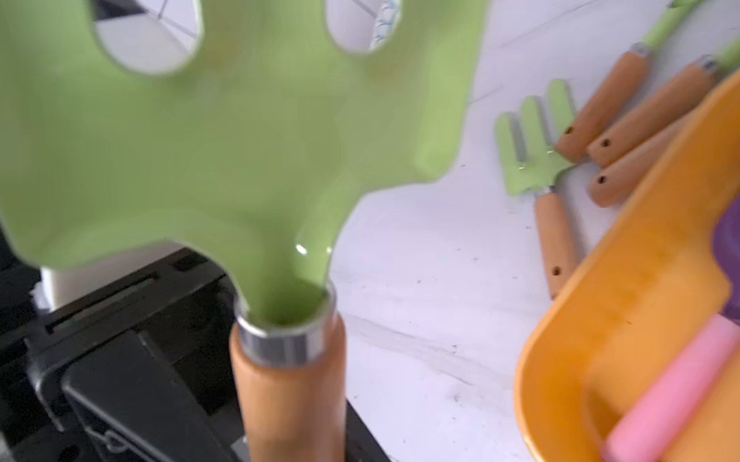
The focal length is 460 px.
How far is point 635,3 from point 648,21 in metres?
0.024

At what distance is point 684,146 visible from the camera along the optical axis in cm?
24.8

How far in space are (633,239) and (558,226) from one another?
88 millimetres

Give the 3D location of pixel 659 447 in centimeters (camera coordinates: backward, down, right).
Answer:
(-25.4, 11.5, 16.3)

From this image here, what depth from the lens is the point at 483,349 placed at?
38.8 centimetres

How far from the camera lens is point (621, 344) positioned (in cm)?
30.0

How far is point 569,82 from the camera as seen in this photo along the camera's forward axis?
0.403 m

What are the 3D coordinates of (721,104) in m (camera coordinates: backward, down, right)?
(-0.241, -0.062, 0.185)

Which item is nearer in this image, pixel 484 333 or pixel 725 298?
pixel 725 298

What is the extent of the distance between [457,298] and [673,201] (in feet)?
0.661

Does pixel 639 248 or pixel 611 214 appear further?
pixel 611 214

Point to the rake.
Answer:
(176,134)

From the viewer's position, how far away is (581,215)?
1.163 feet

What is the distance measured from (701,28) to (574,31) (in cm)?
10.9

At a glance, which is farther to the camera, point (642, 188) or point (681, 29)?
point (681, 29)

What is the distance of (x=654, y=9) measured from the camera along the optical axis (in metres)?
0.361

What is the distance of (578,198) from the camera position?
1.188 ft

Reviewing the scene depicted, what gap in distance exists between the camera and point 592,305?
0.932 ft
